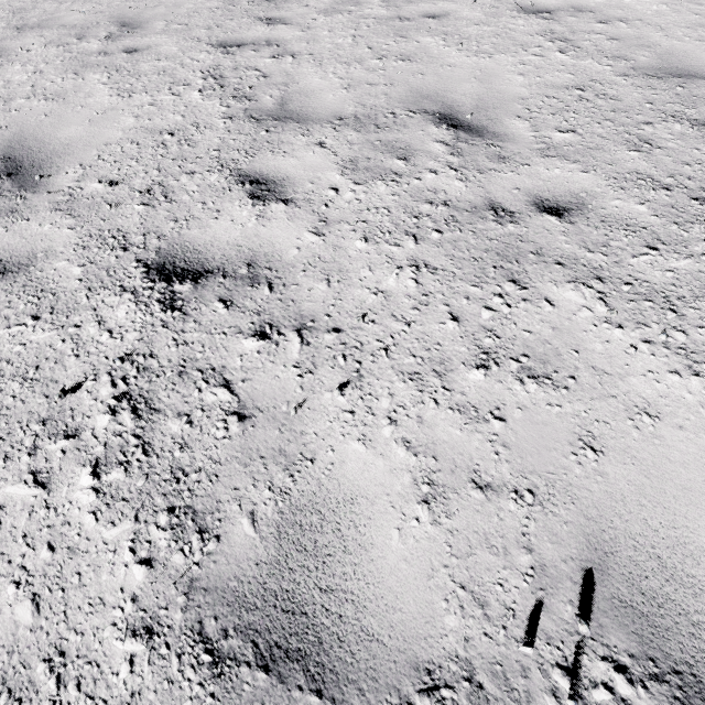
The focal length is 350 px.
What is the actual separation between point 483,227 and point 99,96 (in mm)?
4586

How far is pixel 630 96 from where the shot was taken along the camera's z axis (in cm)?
345

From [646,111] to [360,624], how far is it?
4.69m

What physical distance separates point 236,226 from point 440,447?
218cm

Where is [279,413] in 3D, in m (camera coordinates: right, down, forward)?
(-0.39, 0.33, 1.89)

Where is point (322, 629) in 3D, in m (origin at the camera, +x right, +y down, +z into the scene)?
(-0.12, 1.12, 1.42)

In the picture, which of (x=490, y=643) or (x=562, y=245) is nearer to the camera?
(x=490, y=643)

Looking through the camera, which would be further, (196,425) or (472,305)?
(472,305)

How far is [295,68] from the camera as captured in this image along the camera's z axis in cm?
414

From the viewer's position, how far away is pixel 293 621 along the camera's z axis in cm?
144

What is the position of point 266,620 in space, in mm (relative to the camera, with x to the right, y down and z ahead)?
(-354, 1099, 1444)

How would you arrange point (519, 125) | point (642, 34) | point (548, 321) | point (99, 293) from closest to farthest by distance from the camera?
point (548, 321) → point (99, 293) → point (519, 125) → point (642, 34)

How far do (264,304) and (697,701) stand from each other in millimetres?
2598

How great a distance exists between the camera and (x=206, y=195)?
293cm

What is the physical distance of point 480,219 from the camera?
2607 mm

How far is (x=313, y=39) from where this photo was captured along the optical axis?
4.62 m

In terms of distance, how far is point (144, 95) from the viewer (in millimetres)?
3988

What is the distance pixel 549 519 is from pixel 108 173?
13.8ft

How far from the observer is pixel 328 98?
3713 millimetres

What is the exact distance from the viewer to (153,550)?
1.59 metres

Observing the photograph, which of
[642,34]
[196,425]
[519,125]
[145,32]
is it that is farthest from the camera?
[145,32]

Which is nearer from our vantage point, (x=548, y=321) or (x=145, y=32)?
(x=548, y=321)

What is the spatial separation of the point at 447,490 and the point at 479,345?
0.85 metres
